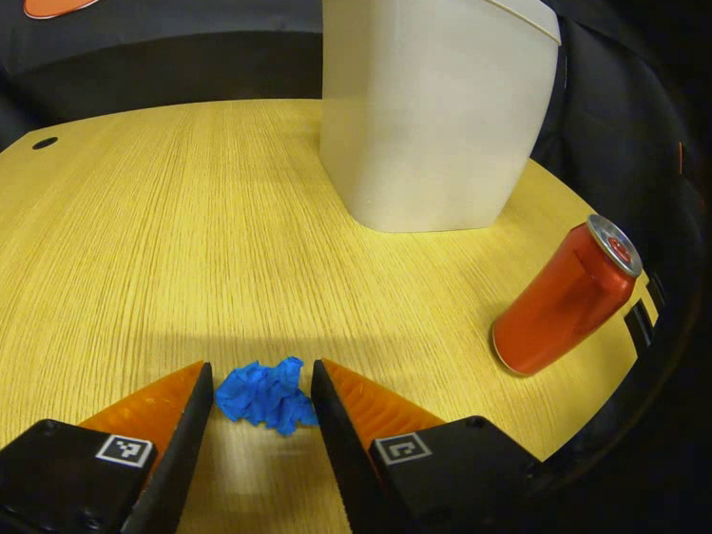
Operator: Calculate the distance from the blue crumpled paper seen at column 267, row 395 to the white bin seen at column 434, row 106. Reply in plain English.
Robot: roughly 21.6 centimeters
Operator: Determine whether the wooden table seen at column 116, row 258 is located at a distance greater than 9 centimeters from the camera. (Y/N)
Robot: Y
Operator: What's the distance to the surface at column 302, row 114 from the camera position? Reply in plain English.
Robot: The depth is 47.1 centimeters.
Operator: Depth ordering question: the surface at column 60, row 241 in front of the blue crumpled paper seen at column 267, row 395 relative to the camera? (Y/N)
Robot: N
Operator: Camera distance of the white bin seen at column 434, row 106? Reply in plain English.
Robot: About 17.0 centimeters.
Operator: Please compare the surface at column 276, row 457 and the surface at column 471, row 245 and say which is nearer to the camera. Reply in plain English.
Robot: The surface at column 276, row 457, I think.
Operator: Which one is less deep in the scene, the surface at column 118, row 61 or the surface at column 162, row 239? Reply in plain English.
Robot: It looks like the surface at column 162, row 239 is nearer.
